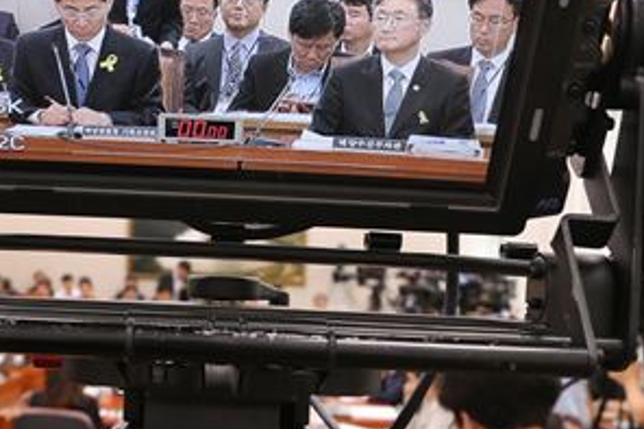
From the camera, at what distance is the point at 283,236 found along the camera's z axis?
3.32 ft

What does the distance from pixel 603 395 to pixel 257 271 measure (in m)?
3.91

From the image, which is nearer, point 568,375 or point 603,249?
point 568,375

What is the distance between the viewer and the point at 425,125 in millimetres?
901

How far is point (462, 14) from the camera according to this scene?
0.87m

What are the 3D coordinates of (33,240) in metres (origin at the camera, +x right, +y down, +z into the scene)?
(-0.26, 0.02, 0.89)

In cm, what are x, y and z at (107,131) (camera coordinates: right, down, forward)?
(-19, -7, 88)

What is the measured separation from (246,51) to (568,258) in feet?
1.08

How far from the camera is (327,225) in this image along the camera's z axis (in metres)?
0.90

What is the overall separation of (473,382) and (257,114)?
149 cm

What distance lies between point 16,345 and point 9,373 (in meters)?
7.08

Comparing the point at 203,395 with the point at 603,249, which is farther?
the point at 603,249

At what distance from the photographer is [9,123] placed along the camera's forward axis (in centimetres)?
88

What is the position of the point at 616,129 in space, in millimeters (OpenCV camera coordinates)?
(270, -77, 974)

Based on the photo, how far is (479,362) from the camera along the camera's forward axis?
0.79m

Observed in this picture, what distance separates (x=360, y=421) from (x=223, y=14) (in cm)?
530

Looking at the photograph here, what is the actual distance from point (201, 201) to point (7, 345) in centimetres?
22

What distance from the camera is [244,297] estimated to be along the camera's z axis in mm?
983

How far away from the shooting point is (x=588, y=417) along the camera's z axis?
620cm

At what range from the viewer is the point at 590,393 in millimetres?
6125
